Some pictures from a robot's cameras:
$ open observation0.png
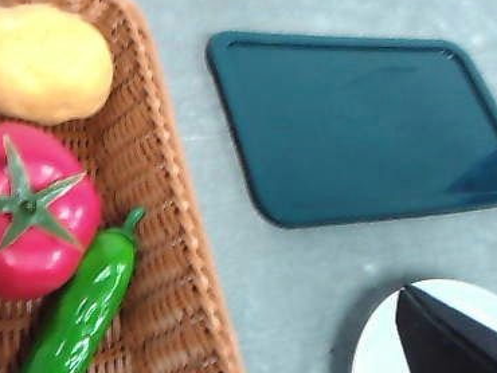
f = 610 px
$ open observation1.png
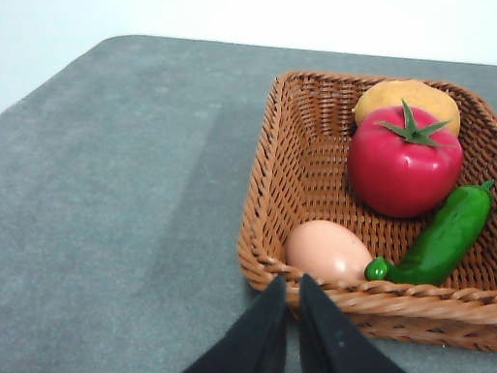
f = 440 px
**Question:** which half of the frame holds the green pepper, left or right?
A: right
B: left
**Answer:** A

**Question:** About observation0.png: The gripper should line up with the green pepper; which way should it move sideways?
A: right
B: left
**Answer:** B

